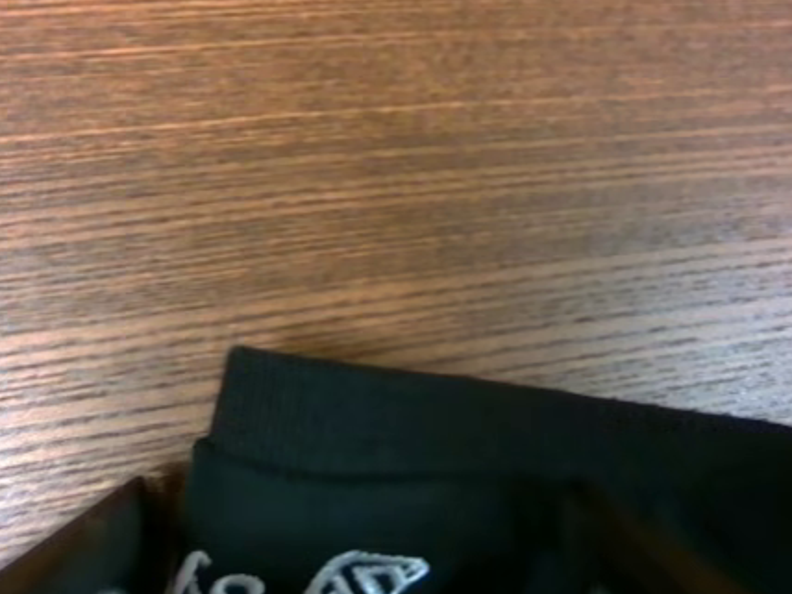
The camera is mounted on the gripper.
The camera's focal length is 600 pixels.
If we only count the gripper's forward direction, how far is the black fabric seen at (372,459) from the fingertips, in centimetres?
0.6 centimetres
